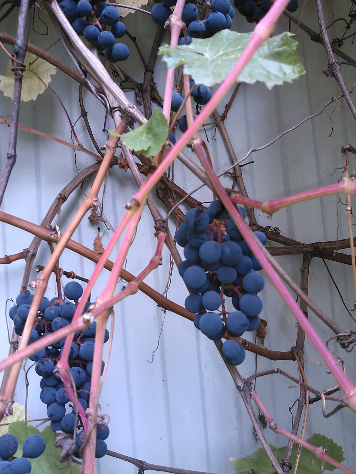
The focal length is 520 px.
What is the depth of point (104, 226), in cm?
59.7
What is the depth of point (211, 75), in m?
0.303
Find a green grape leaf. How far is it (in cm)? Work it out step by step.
Location: (228, 54)
Edges: (159, 54), (299, 61)
Apparent size = √((299 − 159)² + (61 − 54)²) = 140 px
True size ≈ 8.8 cm
Depth = focal length × true size / apparent size = 520 × 8.8 / 140 = 32.7 cm
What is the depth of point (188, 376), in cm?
61.6
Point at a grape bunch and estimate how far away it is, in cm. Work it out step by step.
Location: (52, 353)
Edges: (47, 298), (78, 456)
Apparent size = √((78 − 47)² + (456 − 298)²) = 161 px
True size ≈ 13.6 cm
Depth = focal length × true size / apparent size = 520 × 13.6 / 161 = 43.9 cm
